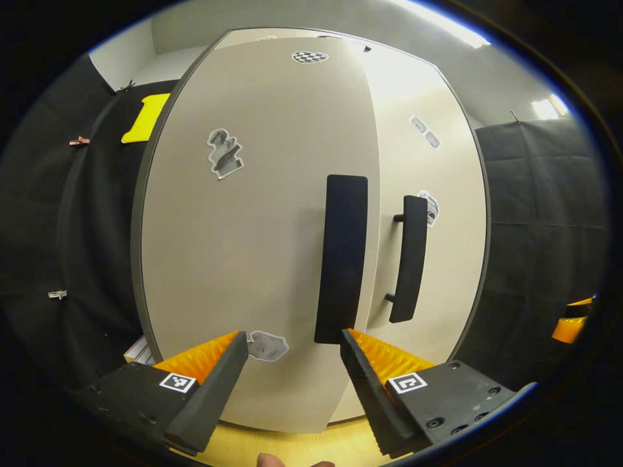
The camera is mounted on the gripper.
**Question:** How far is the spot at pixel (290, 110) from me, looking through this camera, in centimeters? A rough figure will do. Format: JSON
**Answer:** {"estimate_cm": 17}

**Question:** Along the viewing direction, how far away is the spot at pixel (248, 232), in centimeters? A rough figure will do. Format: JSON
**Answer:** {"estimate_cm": 17}

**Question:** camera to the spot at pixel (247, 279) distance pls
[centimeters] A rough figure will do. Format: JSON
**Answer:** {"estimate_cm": 17}

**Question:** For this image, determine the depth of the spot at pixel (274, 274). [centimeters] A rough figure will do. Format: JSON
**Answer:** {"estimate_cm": 17}

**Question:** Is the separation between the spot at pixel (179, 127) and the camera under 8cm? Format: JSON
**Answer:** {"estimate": false}

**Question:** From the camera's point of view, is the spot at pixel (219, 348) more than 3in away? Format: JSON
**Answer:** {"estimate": true}

